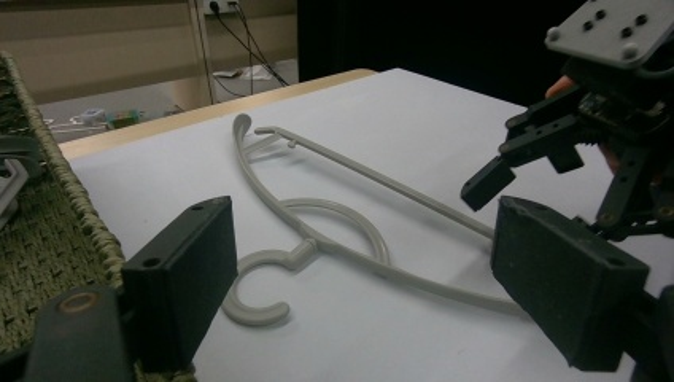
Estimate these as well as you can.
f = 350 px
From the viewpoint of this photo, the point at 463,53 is 1.033 m away.
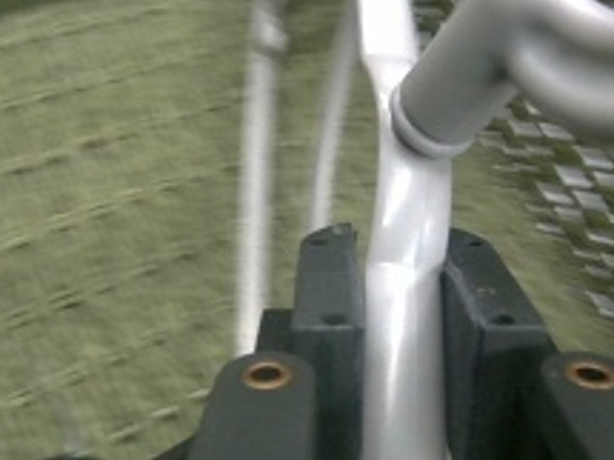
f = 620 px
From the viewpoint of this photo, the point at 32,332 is 0.196 m away.
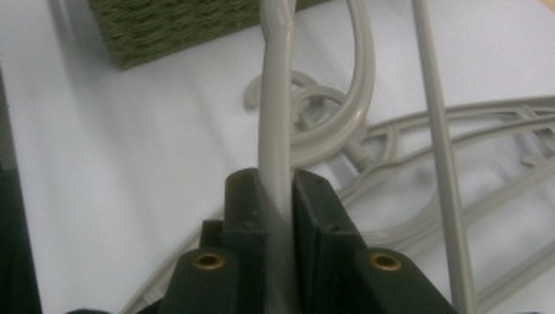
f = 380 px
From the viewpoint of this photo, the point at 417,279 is 0.068 m away.
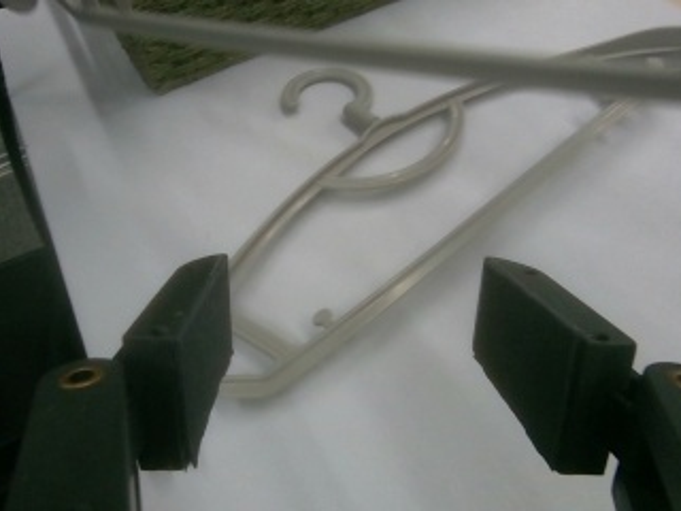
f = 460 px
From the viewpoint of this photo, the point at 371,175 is 0.292 m away.
